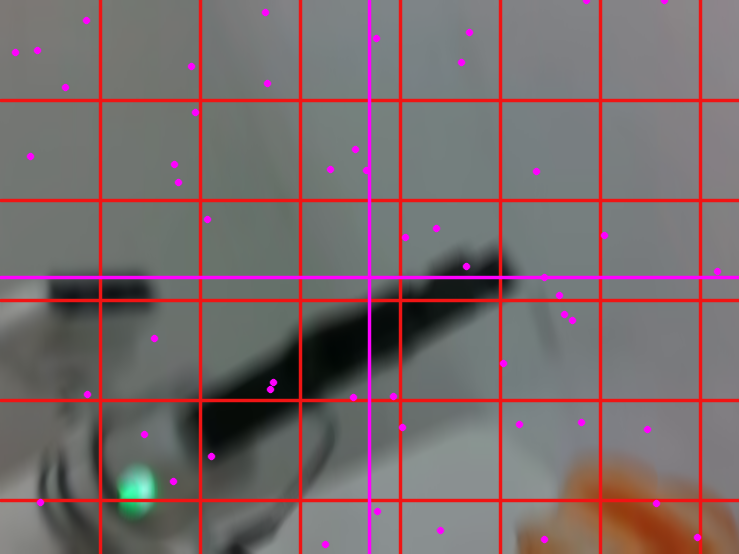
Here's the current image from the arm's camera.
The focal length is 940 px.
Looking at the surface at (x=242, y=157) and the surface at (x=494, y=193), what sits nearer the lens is the surface at (x=494, y=193).
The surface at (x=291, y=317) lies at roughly 46.5 inches from the camera.
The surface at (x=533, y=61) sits 21.4 inches from the camera.
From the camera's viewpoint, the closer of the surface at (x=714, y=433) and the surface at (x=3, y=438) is the surface at (x=714, y=433).
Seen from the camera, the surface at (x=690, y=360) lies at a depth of 20.2 inches.
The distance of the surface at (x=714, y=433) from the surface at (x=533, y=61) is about 9.1 inches.
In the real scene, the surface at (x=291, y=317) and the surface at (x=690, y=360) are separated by 28.4 inches, point to point.
